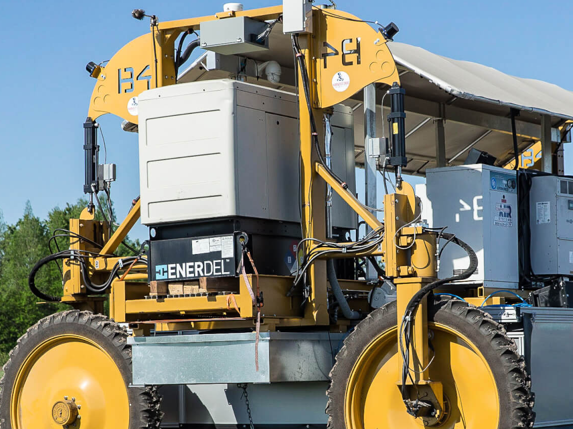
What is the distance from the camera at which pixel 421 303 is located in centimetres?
828

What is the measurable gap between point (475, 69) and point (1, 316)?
65899 mm

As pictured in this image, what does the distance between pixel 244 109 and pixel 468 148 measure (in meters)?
5.75

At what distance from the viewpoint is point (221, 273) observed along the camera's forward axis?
9.35 meters

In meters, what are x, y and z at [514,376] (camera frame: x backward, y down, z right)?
(-7.86, 1.22, 1.71)

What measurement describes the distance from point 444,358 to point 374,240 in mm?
1187

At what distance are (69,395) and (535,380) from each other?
4476 mm

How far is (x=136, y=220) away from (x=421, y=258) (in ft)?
11.6

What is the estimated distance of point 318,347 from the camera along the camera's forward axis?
928 cm

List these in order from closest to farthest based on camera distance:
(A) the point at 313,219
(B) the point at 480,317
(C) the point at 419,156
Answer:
1. (B) the point at 480,317
2. (A) the point at 313,219
3. (C) the point at 419,156

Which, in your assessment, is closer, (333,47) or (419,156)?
(333,47)

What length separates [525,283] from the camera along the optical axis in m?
10.6

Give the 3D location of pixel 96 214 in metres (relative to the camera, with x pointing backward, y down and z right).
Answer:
(-11.43, 0.00, -2.02)

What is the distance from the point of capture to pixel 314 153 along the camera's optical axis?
31.5 feet

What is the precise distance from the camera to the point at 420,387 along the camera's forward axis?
8282 mm

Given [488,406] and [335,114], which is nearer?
[488,406]

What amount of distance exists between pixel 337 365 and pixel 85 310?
319 cm

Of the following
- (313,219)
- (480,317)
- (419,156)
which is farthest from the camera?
(419,156)

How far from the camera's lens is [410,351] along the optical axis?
27.2 feet

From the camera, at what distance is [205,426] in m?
10.6

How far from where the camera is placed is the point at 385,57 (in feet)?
30.0

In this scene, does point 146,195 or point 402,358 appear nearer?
point 402,358

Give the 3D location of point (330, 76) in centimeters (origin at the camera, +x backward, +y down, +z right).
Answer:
(-956, -123, 40)
